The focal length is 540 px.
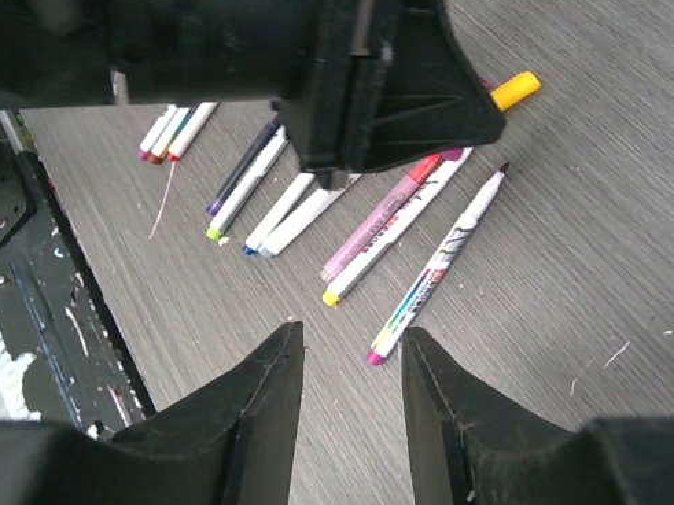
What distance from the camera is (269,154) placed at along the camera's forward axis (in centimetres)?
36.7

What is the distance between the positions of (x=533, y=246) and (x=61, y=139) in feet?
1.377

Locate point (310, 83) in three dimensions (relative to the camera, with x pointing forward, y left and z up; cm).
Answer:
(17.1, 0.8, 5.3)

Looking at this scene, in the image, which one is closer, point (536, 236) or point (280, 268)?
point (536, 236)

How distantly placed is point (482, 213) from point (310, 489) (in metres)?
0.192

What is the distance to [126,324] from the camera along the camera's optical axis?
0.415 m

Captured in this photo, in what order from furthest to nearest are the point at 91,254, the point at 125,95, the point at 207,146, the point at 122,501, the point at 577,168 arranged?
the point at 91,254 → the point at 207,146 → the point at 577,168 → the point at 125,95 → the point at 122,501

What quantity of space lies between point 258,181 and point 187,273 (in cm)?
8.7

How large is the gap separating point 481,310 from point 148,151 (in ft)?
0.923

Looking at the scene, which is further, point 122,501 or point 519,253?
point 519,253

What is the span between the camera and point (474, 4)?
1.061 feet

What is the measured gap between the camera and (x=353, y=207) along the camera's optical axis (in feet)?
1.111

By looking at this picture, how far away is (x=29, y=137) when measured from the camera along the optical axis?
20.26 inches

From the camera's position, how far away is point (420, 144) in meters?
0.225

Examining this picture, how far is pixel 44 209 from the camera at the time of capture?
0.484m

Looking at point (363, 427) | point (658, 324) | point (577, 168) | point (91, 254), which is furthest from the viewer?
point (91, 254)

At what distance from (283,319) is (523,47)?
0.217 m

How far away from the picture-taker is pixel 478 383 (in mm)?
97

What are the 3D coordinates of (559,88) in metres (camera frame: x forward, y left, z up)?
(0.291, -0.121, 0.089)

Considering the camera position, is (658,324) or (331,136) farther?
(658,324)

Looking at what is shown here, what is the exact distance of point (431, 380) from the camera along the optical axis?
0.321 ft

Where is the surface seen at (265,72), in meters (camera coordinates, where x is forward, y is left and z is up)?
(0.168, 0.022, 0.055)

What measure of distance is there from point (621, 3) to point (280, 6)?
0.218 meters
